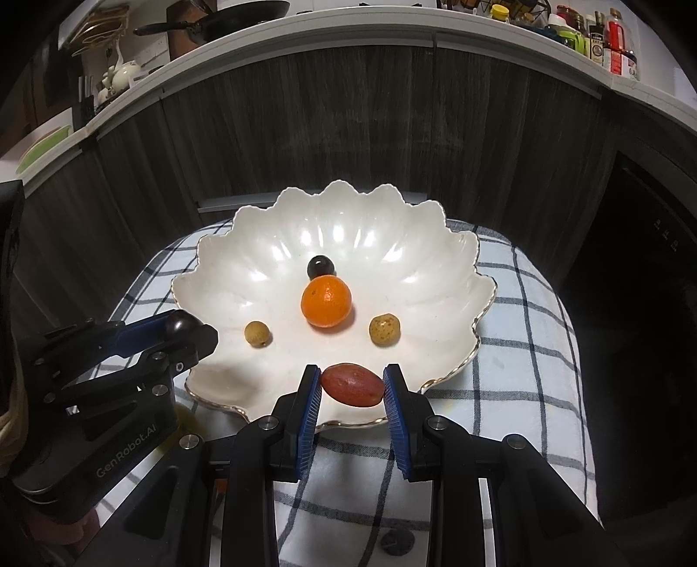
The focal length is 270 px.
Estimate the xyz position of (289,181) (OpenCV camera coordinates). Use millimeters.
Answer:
(-137, -261, 537)

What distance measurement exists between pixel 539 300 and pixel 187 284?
371 millimetres

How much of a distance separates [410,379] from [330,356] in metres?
0.073

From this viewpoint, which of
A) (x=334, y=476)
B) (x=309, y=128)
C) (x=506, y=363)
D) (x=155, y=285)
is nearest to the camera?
(x=334, y=476)

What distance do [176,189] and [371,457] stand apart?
0.756m

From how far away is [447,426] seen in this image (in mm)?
70

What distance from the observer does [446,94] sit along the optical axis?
1.137 ft

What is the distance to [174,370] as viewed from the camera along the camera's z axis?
0.355 feet

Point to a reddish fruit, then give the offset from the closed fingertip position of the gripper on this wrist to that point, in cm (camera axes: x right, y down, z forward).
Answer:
(351,384), offset (-0.1, -0.1, -2.1)

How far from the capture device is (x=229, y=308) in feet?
0.853

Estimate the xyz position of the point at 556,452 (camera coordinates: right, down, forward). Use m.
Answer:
(0.164, 0.122, 0.141)

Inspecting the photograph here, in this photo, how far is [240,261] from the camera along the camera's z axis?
28.6 centimetres

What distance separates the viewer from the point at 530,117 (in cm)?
32.8

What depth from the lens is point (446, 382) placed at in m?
0.207

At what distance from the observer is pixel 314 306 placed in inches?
8.95

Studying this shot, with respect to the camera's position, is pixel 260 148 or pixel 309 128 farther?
pixel 260 148

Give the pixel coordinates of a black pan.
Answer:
(235,13)

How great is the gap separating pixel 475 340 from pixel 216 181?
649 mm

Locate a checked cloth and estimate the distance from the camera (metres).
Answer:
[519, 362], 0.206 metres

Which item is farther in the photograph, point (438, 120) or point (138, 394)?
point (438, 120)
